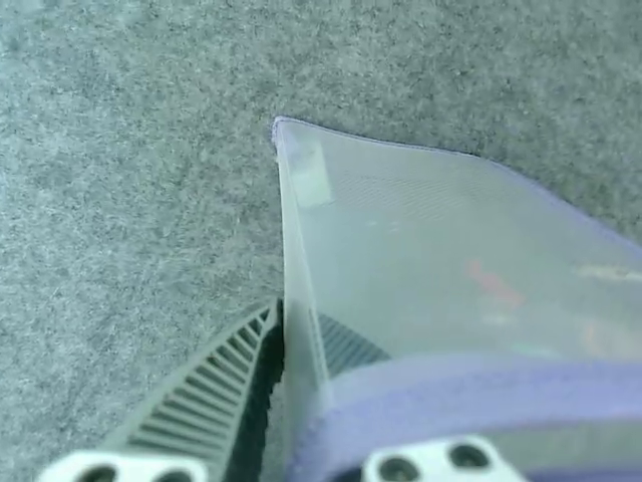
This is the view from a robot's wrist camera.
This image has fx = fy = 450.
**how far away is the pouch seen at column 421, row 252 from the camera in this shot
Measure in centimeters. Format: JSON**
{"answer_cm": 22.8}

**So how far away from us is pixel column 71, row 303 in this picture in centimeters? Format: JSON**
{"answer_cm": 24.3}

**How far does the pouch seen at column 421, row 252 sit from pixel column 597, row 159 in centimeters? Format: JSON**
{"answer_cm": 15.2}

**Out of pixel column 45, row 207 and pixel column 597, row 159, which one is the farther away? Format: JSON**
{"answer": "pixel column 597, row 159"}

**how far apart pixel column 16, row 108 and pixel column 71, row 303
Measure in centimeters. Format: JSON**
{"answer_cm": 10.5}

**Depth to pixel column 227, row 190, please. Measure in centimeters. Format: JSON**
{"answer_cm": 25.3}

